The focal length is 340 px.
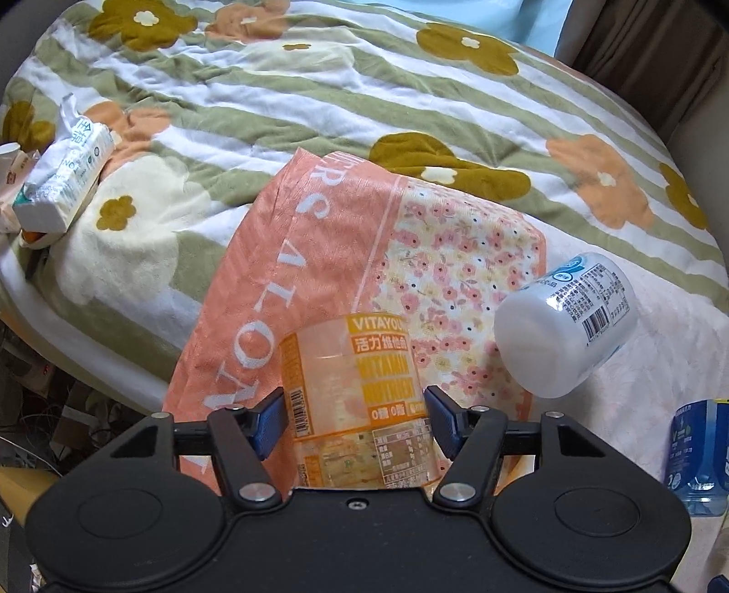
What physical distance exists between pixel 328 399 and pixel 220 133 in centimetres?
54.0

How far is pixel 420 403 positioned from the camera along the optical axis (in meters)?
0.123

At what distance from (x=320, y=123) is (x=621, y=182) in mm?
614

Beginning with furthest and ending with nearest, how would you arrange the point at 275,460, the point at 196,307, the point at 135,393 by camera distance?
the point at 135,393 > the point at 196,307 > the point at 275,460

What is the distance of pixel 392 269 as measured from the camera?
0.647ft

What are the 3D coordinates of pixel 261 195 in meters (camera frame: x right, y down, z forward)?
(-0.062, -0.078, 0.203)

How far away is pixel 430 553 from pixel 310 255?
166mm

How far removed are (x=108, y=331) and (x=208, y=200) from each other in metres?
0.229

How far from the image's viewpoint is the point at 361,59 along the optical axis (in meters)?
0.548

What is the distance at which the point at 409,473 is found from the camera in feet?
0.364

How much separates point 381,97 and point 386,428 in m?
0.603

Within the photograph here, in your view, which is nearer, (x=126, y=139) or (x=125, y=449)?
(x=125, y=449)

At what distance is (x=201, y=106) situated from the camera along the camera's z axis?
1.665 feet

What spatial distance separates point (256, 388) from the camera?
0.164 metres

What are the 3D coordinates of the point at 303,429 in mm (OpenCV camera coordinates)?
(-20, 41, 118)

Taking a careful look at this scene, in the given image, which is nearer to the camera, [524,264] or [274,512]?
[274,512]

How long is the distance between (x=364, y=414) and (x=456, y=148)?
1.693ft

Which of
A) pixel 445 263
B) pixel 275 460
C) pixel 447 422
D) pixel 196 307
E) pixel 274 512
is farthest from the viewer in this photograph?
pixel 196 307

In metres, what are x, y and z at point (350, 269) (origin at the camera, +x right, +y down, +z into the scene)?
(-0.004, -0.027, 0.194)

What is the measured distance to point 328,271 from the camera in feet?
0.622

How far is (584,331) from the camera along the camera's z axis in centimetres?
12.9

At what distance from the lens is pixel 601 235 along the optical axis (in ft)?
1.479
